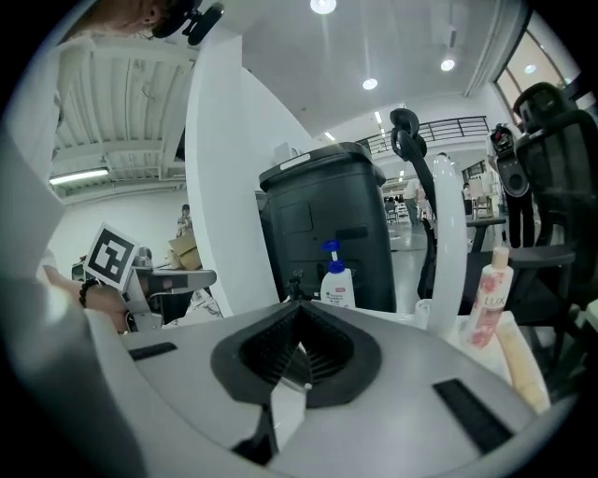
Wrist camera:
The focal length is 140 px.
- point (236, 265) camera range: 52.6cm
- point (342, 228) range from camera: 53.0cm
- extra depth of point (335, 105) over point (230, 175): 299.8cm
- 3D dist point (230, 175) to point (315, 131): 566.8cm
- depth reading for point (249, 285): 55.9cm
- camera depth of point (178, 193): 306.5cm
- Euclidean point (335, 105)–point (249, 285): 543.7cm
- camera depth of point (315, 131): 469.1cm
